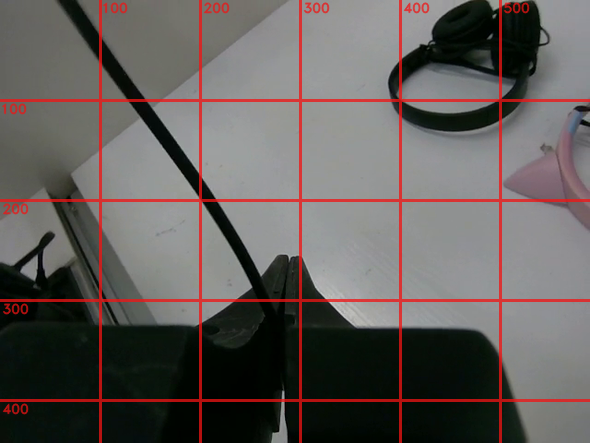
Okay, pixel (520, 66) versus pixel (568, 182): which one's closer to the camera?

pixel (568, 182)

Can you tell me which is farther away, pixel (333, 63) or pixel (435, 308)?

It's pixel (333, 63).

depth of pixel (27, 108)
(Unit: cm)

It's about 50.5 centimeters away.

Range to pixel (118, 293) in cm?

Pixel (118, 293) sits about 42.4 centimeters away.

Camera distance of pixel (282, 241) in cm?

Its depth is about 38.1 centimeters.

